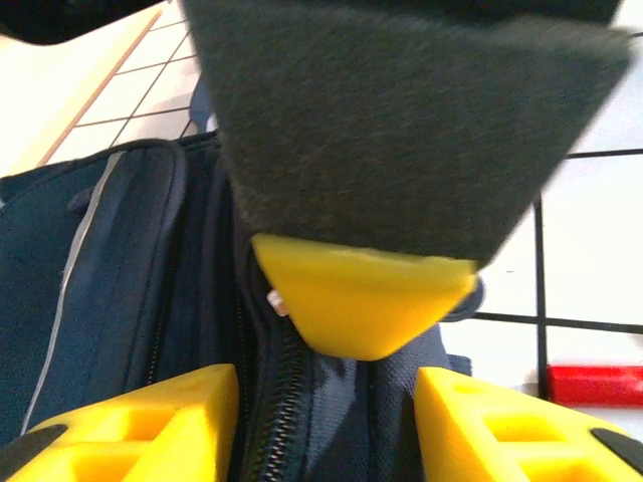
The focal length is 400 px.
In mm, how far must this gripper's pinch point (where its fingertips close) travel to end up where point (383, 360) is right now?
15

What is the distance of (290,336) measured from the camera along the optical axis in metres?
0.09

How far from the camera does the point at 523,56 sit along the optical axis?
0.04 metres

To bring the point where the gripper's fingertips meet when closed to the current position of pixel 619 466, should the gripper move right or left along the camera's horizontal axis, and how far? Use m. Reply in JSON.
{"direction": "right", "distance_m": 0.040}

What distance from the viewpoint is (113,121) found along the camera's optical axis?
0.46m

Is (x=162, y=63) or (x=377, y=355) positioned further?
(x=162, y=63)

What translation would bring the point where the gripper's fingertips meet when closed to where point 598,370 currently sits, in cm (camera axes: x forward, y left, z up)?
(5.5, -10.4, -1.4)

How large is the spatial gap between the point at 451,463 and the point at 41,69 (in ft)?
2.00

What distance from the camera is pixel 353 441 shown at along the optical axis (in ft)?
0.28

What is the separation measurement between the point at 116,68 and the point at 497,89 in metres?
0.63

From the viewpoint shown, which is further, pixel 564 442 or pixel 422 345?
pixel 422 345

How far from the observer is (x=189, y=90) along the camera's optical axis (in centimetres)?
42.8

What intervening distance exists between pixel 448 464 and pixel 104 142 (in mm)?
471

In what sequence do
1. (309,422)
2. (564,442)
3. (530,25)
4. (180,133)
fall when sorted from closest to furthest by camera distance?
(530,25), (564,442), (309,422), (180,133)

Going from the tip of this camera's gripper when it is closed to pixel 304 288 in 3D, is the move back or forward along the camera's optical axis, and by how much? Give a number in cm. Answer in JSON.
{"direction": "back", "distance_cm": 3.0}

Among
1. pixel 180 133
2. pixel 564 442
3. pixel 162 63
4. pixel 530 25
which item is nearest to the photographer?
pixel 530 25

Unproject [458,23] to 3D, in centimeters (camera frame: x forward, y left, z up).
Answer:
(4.1, -1.4, 2.3)

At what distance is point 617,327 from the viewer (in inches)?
6.55

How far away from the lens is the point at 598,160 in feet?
0.70

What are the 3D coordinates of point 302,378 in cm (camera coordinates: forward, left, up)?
(8.6, 0.4, -2.9)

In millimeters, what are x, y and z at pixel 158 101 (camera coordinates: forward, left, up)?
(442, 181, 158)

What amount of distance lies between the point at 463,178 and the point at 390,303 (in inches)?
0.92

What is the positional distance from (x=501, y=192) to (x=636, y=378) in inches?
5.62

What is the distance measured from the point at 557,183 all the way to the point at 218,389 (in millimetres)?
209

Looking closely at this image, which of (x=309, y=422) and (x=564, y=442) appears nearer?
(x=564, y=442)

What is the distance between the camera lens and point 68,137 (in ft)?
1.57

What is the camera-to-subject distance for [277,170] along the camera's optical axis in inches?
2.08
